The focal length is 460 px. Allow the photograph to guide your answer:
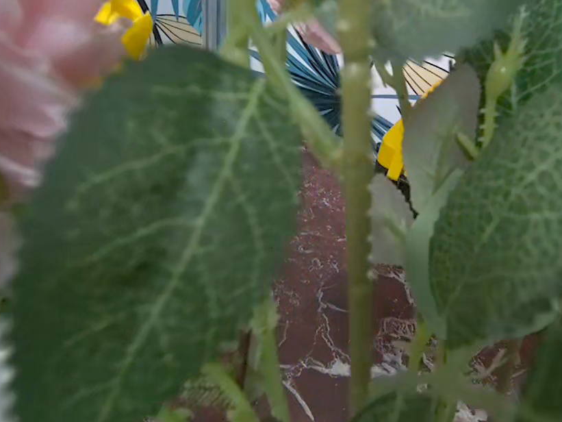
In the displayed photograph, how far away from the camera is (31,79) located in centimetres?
7.5

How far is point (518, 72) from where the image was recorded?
0.100 m

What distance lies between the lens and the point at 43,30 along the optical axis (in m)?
0.080

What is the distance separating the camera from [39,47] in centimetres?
7.9

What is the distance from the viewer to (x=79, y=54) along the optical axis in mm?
84

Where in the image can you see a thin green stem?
[357,127]
